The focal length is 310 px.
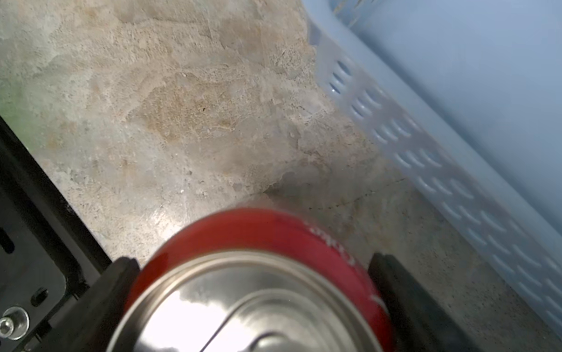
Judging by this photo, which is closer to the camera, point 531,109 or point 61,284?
point 61,284

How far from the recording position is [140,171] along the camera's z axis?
0.568ft

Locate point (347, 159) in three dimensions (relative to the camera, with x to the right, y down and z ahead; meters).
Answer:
(0.036, -0.009, 0.176)

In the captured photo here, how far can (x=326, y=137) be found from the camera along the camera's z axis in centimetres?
17.7

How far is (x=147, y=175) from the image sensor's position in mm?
173

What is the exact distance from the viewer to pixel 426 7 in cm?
18.5

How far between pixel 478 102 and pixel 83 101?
0.227m

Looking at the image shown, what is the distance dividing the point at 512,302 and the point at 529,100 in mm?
98

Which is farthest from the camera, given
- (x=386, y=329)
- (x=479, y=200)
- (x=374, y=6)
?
(x=374, y=6)

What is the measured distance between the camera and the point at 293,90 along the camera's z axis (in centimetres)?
18.0

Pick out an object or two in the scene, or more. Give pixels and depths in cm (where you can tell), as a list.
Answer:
- basket [400, 136]: 13.5 cm
- red can [245, 330]

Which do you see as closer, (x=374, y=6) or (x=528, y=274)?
(x=528, y=274)

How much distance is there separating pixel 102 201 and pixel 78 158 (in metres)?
0.028

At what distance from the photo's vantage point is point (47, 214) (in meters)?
0.168

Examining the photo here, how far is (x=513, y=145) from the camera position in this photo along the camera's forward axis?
0.180m

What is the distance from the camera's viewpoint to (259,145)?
17.6 cm

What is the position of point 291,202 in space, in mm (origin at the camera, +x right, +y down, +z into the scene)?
(5, 12, 172)

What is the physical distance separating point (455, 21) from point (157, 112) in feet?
0.590
